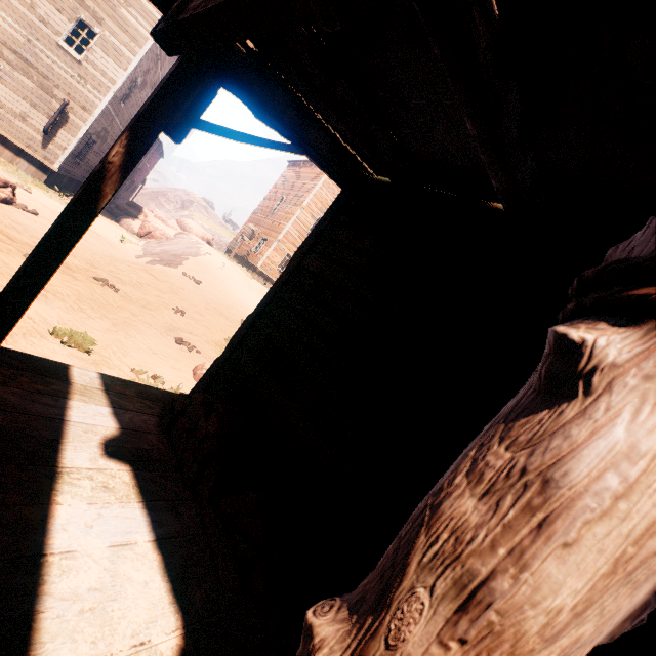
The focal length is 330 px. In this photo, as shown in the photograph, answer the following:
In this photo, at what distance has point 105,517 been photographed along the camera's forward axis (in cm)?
176

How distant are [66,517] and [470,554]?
2005 mm

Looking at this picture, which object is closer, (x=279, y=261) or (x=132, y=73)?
(x=132, y=73)

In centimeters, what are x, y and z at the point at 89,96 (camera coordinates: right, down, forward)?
(-1126, -1092, 1549)

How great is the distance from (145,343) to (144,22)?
17683 millimetres

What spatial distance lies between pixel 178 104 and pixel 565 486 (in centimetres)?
312

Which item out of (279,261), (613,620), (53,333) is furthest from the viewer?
(279,261)

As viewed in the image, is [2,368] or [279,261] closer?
[2,368]

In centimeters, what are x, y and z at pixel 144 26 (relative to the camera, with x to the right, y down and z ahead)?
(-872, -1431, 1555)

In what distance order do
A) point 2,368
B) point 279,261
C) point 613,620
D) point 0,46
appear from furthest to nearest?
point 279,261 → point 0,46 → point 2,368 → point 613,620

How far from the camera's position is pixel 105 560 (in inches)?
61.9

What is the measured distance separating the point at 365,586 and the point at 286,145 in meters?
3.41

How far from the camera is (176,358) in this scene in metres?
7.55

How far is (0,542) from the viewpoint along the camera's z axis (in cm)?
136

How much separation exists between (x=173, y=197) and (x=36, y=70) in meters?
45.3

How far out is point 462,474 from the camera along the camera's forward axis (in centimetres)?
52

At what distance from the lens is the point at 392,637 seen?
46cm

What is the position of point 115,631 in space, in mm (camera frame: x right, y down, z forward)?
(-867, 1239, 1337)

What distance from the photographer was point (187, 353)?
8273 millimetres

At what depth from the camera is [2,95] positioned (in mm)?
14336

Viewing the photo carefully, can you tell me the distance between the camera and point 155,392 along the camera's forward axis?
3.29 m

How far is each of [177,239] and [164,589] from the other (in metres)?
22.0

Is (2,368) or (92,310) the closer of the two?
(2,368)
